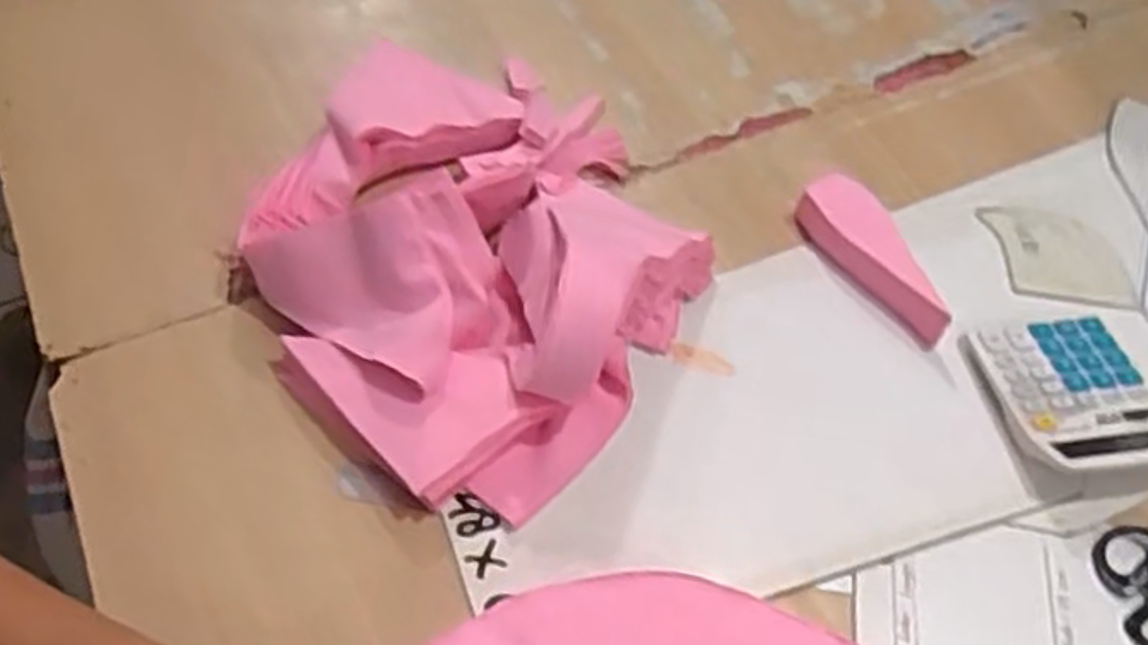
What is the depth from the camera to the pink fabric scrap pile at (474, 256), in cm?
84.2
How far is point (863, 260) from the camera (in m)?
0.847
